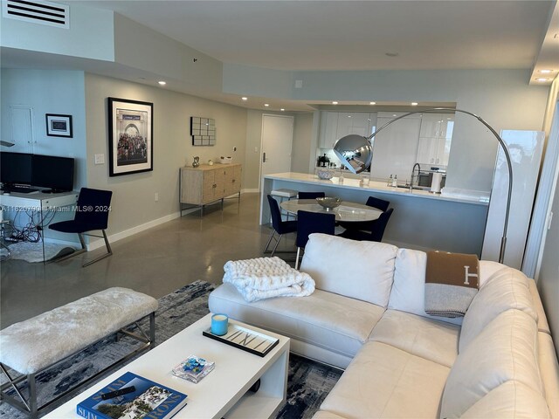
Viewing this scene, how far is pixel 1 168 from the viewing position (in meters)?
4.58

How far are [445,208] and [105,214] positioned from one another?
4.47 m

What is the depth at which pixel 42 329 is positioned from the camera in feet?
6.83

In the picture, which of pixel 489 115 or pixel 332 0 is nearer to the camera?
pixel 332 0

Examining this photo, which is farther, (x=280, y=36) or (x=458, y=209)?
(x=458, y=209)

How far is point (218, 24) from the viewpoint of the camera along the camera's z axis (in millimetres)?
3707

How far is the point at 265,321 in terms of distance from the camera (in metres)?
2.52

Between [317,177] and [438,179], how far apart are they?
1.90 meters

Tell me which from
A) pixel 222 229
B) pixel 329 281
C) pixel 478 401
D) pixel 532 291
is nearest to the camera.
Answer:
pixel 478 401

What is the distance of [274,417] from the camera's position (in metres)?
2.09

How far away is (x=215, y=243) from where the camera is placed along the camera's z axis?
5312 millimetres

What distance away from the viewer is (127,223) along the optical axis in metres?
5.45

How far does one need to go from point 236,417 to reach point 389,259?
145 centimetres

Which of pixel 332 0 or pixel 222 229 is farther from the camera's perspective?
pixel 222 229

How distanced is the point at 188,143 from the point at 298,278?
191 inches

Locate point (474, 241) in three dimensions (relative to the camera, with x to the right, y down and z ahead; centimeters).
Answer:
(265, 43, 503)

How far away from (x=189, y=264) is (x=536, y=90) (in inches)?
193

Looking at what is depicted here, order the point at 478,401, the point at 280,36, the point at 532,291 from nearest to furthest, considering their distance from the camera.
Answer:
the point at 478,401 → the point at 532,291 → the point at 280,36

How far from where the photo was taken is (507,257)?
395 centimetres

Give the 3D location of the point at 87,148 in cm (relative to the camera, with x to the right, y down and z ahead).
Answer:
(-236, -75, 456)

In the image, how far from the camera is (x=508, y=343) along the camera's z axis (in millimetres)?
1448

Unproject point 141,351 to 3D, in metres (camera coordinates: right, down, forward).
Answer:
(-0.98, 1.01, 2.64)

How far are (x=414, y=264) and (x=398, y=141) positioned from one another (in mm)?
4919
